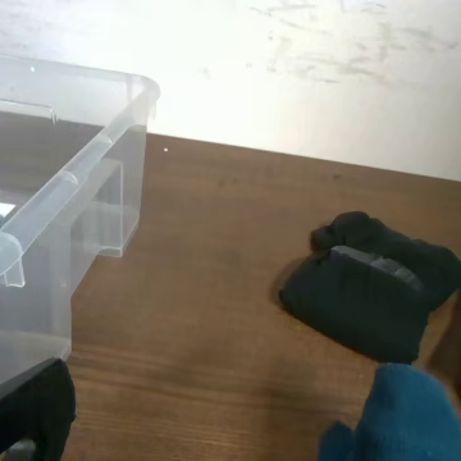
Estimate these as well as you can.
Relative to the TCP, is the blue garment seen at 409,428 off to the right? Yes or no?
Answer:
yes
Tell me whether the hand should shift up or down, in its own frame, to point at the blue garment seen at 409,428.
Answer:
down
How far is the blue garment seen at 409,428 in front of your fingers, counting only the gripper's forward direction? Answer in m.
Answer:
0.039
